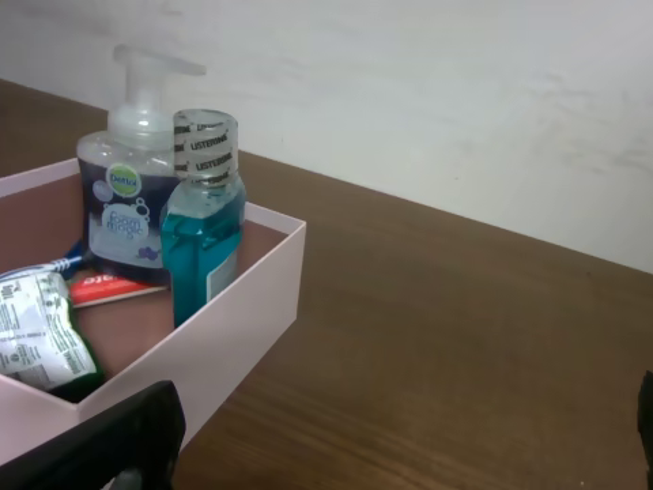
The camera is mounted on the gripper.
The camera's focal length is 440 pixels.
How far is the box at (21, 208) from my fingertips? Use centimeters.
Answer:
The fingertips are 34.7 centimeters from the box at (21, 208).
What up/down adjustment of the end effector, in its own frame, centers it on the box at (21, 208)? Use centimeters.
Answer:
The gripper's vertical error to the box at (21, 208), expressed in its own frame, is 3.5 centimeters down.
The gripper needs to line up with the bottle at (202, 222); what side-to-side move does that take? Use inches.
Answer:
Just about 4.0 inches to the left.
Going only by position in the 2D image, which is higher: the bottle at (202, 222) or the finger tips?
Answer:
The bottle at (202, 222) is higher in the 2D image.
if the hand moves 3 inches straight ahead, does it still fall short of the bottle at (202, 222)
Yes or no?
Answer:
Yes
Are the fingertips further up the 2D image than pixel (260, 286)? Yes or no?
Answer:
No.
